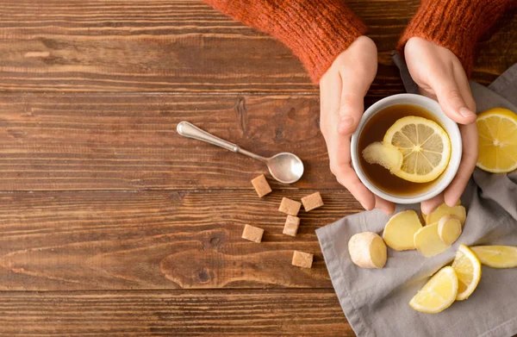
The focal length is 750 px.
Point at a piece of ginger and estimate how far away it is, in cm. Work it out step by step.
Pixel: (401, 230)
Edge pixels: (392, 248), (414, 210)
Size in pixels = sqrt((414 - 392)^2 + (248 - 210)^2) = 44 px
Physical size ≈ 4.4 cm
Distance = focal length * physical size / size in pixels = 750 * 4.4 / 44 = 75.0 cm
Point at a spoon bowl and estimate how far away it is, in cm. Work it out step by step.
Pixel: (285, 167)
Edge pixels: (265, 161), (302, 173)
Size in pixels = sqrt((302 - 265)^2 + (173 - 161)^2) = 39 px
Physical size ≈ 4.1 cm
Distance = focal length * physical size / size in pixels = 750 * 4.1 / 39 = 78.8 cm
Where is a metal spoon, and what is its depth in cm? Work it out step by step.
Pixel: (274, 164)
Edge pixels: (177, 126), (302, 174)
Size in pixels = sqrt((302 - 177)^2 + (174 - 126)^2) = 134 px
Physical size ≈ 13.9 cm
Distance = focal length * physical size / size in pixels = 750 * 13.9 / 134 = 77.8 cm
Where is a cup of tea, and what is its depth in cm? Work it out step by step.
Pixel: (377, 134)
Edge pixels: (401, 94), (407, 202)
Size in pixels = sqrt((407 - 401)^2 + (202 - 94)^2) = 108 px
Physical size ≈ 10.0 cm
Distance = focal length * physical size / size in pixels = 750 * 10.0 / 108 = 69.4 cm
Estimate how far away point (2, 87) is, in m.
0.800
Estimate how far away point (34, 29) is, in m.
0.800
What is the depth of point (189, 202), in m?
0.794
